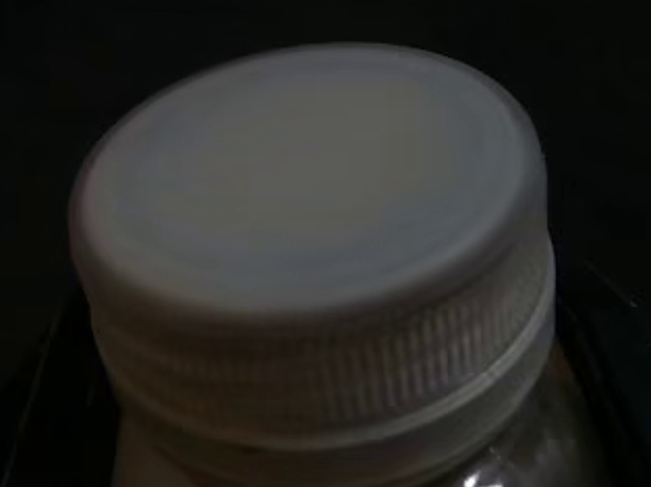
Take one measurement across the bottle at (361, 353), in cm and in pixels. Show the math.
Real span ≈ 3.5 cm
Edge pixels: (113, 381), (552, 332)
Apparent span = √((552 - 113)² + (381 - 332)²) = 442 px
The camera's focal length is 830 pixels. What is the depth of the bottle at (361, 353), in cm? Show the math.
Distance = focal length × real span / apparent span = 830 × 3.5 / 442 = 6.6 cm
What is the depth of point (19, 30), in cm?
56.6
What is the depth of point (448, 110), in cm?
7.1
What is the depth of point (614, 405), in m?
0.07
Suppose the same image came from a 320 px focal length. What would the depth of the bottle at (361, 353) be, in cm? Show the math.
Distance = focal length × real span / apparent span = 320 × 3.5 / 442 = 2.5 cm
